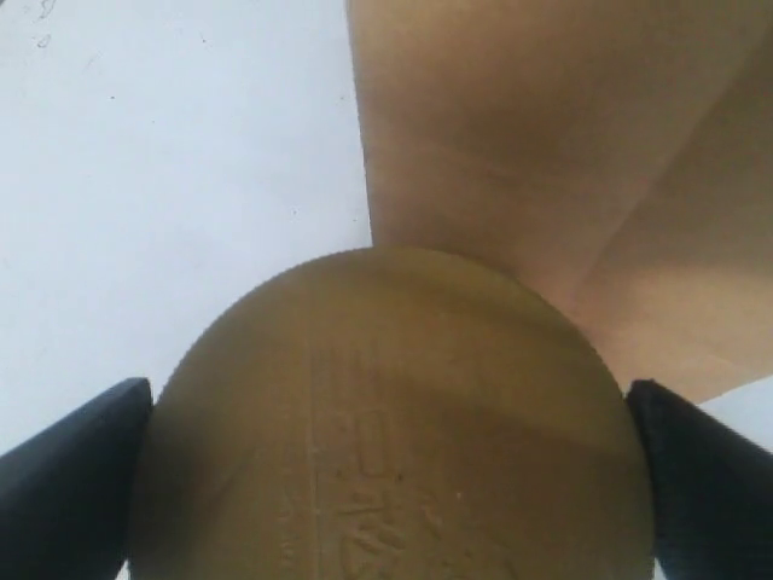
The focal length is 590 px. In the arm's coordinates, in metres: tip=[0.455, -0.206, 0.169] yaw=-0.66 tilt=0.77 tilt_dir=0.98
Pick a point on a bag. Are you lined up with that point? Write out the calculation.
Bag: at (545, 158)
Going straight down, the gripper lands at: (393, 421)
Offset right in the image ≈ 0.034 m
Offset up in the image ≈ 0.053 m
Image right, in the arm's axes = (cos(yaw), sin(yaw)) = (cos(-0.66), sin(-0.66)) = (0.790, -0.613)
Image up, in the arm's axes = (-sin(yaw), cos(yaw)) = (0.613, 0.790)
Move = offset right × image right + offset up × image up = 0.034 × (0.790, -0.613) + 0.053 × (0.613, 0.790) = (0.059, 0.021) m
Target = tip + move = (0.455, -0.206) + (0.059, 0.021) = (0.514, -0.185) m
Distance to move = √(0.059² + 0.021²) = 0.063 m
Lined up (within 0.02 m)? 0.063 ≥ 0.02, so no
